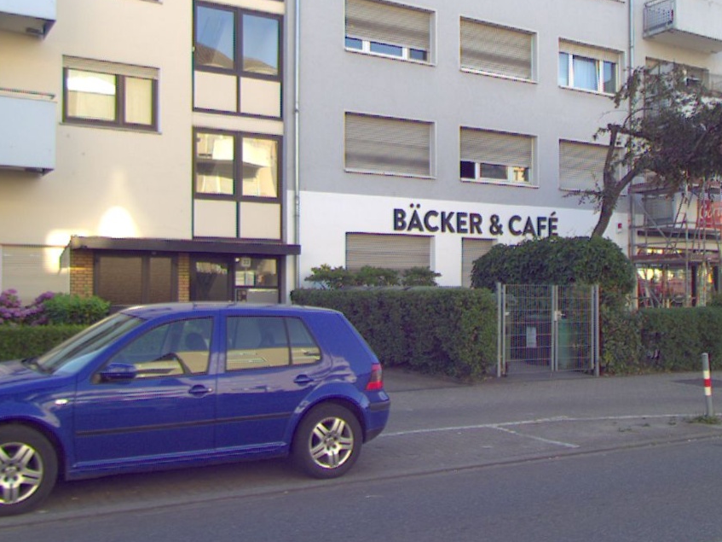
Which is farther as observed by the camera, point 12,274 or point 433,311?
point 12,274

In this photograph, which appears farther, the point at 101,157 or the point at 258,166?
the point at 258,166

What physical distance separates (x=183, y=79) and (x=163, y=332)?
11781 mm

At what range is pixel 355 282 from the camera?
17.3 meters

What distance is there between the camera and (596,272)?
1547cm

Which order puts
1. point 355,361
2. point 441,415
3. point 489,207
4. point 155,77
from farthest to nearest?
point 489,207
point 155,77
point 441,415
point 355,361

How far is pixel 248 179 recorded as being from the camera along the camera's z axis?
21349mm

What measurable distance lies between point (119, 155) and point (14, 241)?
270cm

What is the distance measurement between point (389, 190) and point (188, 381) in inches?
584

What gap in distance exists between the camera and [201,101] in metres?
18.9

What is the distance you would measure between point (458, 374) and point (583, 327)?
292 centimetres

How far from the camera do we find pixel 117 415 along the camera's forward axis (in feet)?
20.9

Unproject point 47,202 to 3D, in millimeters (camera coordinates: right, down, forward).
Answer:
(-6329, -1327, 17207)

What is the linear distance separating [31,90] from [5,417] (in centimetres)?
1246

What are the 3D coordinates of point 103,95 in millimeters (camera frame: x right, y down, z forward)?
(-5480, -3606, 18136)

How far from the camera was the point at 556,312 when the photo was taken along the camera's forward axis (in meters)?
15.6

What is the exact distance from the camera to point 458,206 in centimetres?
2204

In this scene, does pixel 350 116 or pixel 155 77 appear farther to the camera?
pixel 350 116

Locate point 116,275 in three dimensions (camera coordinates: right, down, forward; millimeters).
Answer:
(-5145, 83, 17918)

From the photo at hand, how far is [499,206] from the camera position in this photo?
74.8ft

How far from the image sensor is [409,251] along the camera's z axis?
21618 millimetres

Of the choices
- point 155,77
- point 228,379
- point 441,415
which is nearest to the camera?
point 228,379

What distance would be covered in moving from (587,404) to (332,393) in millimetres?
4917
